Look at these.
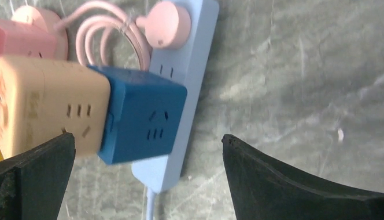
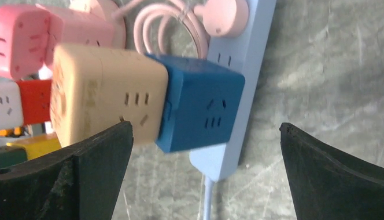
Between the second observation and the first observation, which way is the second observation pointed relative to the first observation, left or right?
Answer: left
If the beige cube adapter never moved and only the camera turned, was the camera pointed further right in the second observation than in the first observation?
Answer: no
